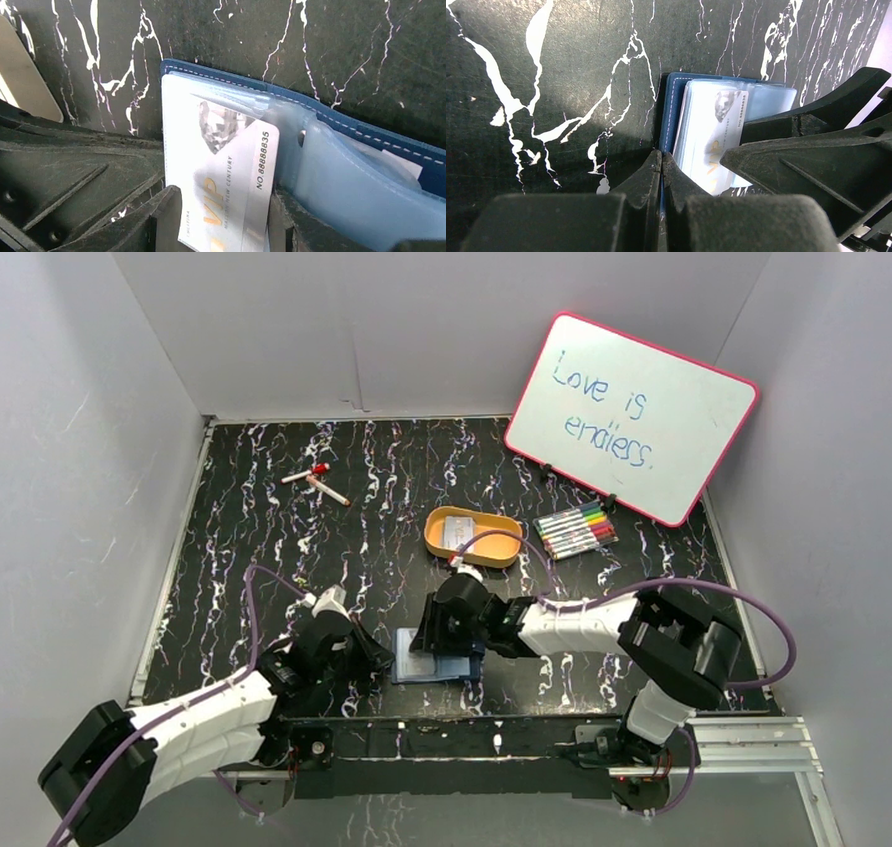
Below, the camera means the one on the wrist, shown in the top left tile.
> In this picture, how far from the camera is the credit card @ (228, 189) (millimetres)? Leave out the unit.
146
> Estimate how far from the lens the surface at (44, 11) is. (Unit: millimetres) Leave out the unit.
243
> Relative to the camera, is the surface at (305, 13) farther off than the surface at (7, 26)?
no
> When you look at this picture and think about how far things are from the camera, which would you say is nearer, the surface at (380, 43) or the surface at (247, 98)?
surface at (380, 43)
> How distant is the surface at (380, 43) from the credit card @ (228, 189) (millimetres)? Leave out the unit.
82
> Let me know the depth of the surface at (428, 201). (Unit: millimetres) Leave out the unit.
91
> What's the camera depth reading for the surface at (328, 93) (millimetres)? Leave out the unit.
122
